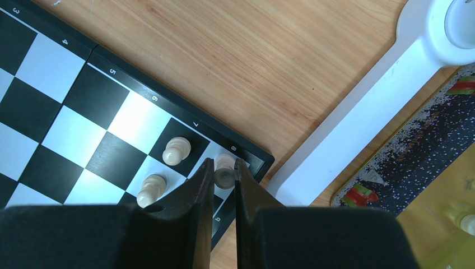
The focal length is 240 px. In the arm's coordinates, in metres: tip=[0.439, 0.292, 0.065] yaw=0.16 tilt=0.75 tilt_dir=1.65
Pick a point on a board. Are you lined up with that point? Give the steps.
Board: pixel (93, 119)
Going straight down, the gripper lands at: (225, 164)
Offset right in the image ≈ -0.089 m
Offset up in the image ≈ 0.027 m
Image right, in the arm's axes = (cos(yaw), sin(yaw)) = (cos(0.16), sin(0.16)) = (0.987, 0.159)
Image up, in the arm's axes = (-sin(yaw), cos(yaw)) = (-0.159, 0.987)
Move = offset right × image right + offset up × image up = -0.089 × (0.987, 0.159) + 0.027 × (-0.159, 0.987) = (-0.092, 0.012) m
Target = tip + move = (0.439, 0.292) + (-0.092, 0.012) = (0.347, 0.304) m
Length of the move = √((-0.092)² + 0.012²) = 0.093 m
Lined up (within 0.02 m)? 0.093 ≥ 0.02, so no
